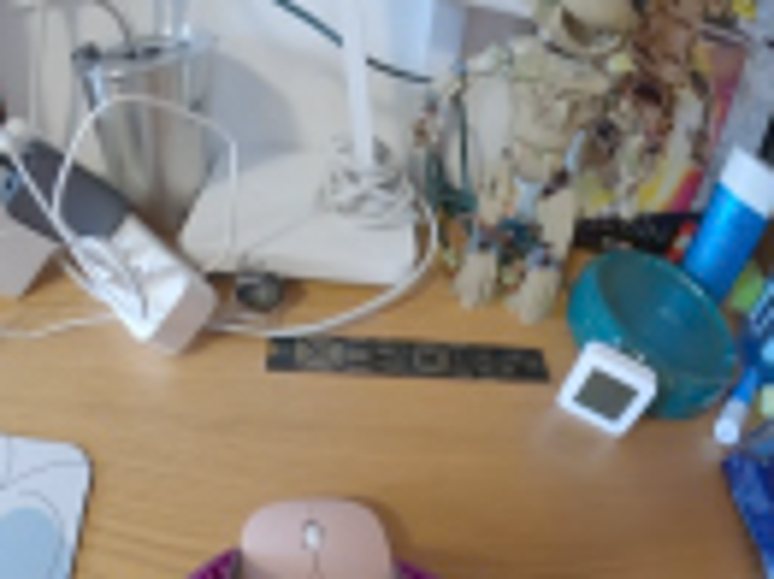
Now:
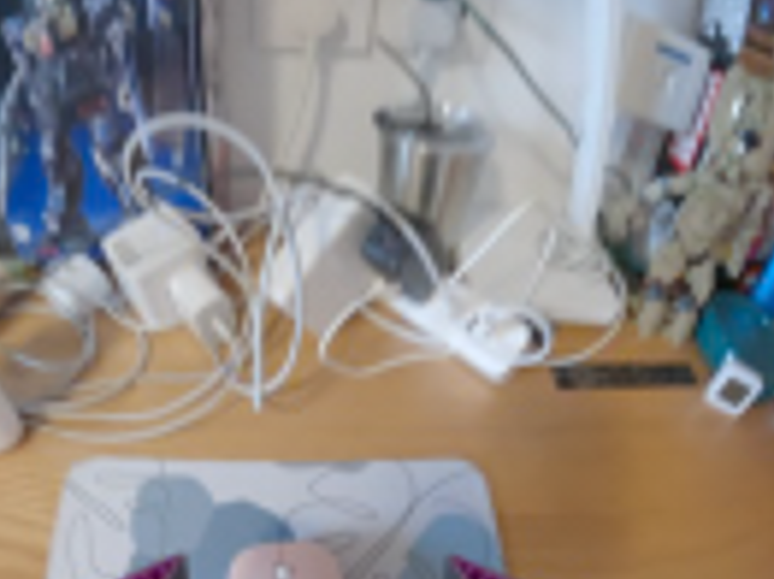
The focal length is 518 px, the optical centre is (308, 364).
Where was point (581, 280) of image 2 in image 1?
[364, 227]
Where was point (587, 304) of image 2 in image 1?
[360, 256]
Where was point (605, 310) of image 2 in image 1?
[389, 264]
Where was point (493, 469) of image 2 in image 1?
[111, 464]
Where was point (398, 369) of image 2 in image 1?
[63, 334]
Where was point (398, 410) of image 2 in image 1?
[41, 379]
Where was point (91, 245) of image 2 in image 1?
out of view
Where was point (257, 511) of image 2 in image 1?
out of view
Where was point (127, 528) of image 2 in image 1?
out of view
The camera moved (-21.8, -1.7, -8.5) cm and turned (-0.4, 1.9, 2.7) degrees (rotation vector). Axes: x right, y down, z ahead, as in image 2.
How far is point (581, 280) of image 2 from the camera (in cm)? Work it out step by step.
In image 1: (364, 227)
Lens distortion: too large to triangulate
Depth ≈ 40.1 cm
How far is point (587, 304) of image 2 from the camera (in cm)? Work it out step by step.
In image 1: (360, 256)
Lens distortion: too large to triangulate
Depth ≈ 38.9 cm
